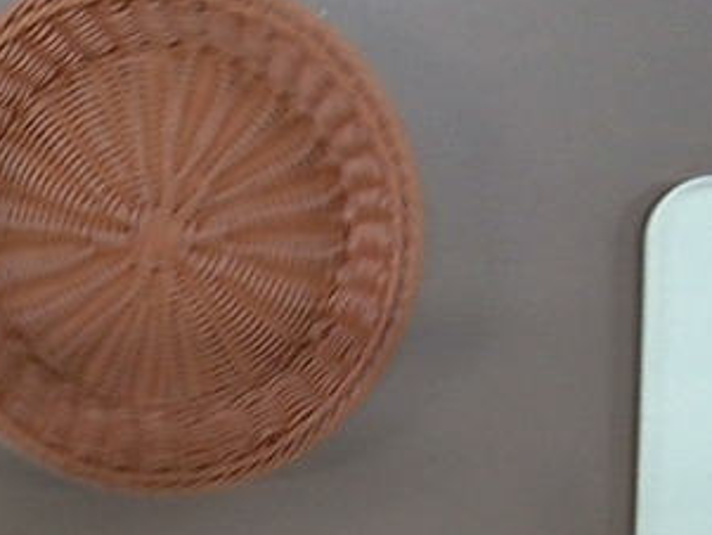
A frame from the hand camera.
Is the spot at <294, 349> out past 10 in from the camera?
Yes

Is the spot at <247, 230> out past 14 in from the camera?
Yes

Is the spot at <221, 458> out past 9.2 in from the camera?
Yes

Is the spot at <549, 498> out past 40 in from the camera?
No

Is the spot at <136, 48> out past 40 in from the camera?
No

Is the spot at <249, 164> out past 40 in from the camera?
No

